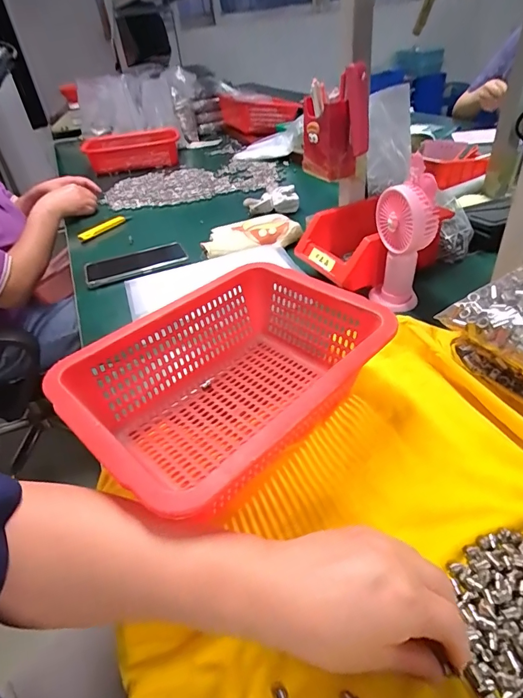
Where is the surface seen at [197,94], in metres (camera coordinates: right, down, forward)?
(-0.226, -0.899, 1.456)

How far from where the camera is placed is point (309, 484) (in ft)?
1.120

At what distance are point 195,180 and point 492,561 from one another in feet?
3.244

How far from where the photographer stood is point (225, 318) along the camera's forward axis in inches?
18.01

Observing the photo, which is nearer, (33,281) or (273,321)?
(273,321)

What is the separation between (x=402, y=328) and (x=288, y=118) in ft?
3.608

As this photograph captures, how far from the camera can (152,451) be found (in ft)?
1.220

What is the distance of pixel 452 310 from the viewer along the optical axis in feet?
1.257

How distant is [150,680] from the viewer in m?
0.247

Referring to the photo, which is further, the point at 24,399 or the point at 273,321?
the point at 24,399

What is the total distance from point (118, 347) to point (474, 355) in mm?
347

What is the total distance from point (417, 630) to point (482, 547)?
111mm

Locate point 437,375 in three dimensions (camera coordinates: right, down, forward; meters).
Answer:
(0.180, 0.027, 0.421)

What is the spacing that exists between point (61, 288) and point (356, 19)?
32.27 inches

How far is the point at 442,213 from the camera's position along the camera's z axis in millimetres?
534

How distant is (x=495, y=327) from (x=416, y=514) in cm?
16.8

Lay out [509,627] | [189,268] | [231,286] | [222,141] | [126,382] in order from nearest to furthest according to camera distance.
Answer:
1. [509,627]
2. [126,382]
3. [231,286]
4. [189,268]
5. [222,141]

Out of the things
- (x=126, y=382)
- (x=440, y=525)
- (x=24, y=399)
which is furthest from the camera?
(x=24, y=399)

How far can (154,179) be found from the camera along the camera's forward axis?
45.70 inches

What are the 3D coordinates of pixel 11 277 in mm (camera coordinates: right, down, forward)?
(-492, -140, 810)

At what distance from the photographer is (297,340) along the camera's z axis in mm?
460

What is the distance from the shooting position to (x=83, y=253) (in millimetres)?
866

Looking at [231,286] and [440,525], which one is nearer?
[440,525]
